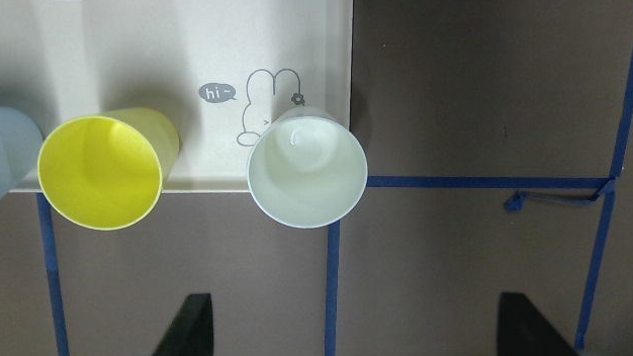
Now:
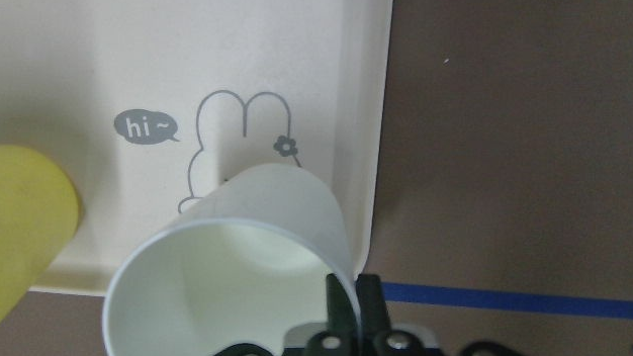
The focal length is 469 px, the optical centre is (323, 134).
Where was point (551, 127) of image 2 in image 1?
[444, 79]
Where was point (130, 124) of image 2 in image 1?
[208, 92]
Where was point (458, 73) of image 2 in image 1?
[391, 51]
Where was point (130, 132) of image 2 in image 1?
[208, 96]
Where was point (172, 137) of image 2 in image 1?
[232, 97]
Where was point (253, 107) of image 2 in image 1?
[278, 78]
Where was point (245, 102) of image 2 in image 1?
[274, 75]
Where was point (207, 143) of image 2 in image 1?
[253, 100]
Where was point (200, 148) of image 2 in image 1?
[249, 103]
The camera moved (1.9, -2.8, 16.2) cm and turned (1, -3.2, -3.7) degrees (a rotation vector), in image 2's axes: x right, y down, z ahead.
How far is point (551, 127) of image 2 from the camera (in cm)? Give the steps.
Same point in image 1: (444, 79)
Lens distortion: small
Without the rotation = (444, 79) rotated by (-1, 3.2, 3.7) degrees = (475, 95)
Parallax in x = 475 − 551 = -76 px
Pixels from centre = 475 − 323 = 152 px
Depth = (focal length × move right − pixels from centre × move ahead) / parallax = (469 × 1.9 − 152 × 16.2) / (-76) = (891.1 − 2462.4) / (-76) = -1571.3 / (-76) = 20.7 cm
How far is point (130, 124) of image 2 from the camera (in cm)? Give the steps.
Same point in image 1: (208, 92)
Lens distortion: small
Without the rotation = (208, 92) rotated by (-1, 3.2, 3.7) degrees = (238, 94)
Parallax in x = 238 − 130 = 108 px
Pixels from centre = 238 − 323 = -85 px
Depth = (focal length × move right − pixels from centre × move ahead) / parallax = (469 × 1.9 − (-85) × 16.2) / 108 = (891.1 − (-1377)) / 108 = 2268.1 / 108 = 21.0 cm
